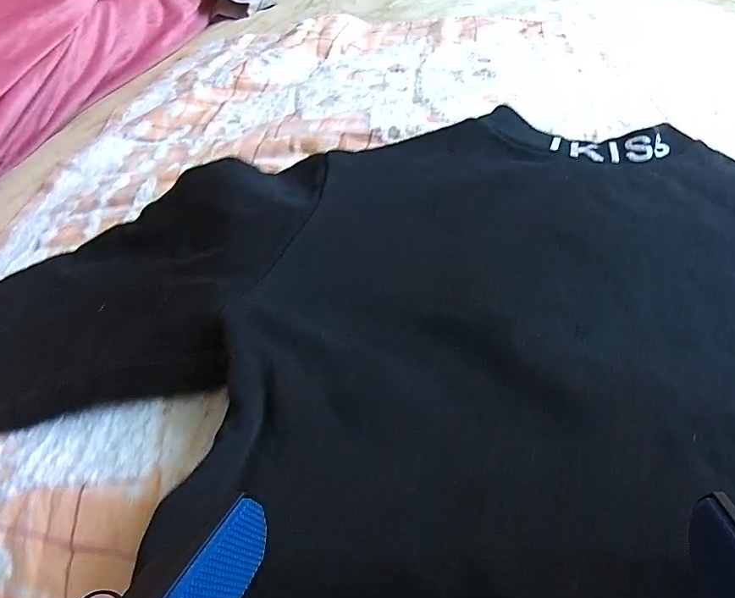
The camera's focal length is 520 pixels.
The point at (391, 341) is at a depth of twenty-three centimetres.
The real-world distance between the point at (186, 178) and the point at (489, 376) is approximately twenty-two centimetres.
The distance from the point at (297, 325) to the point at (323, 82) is thirty-one centimetres.
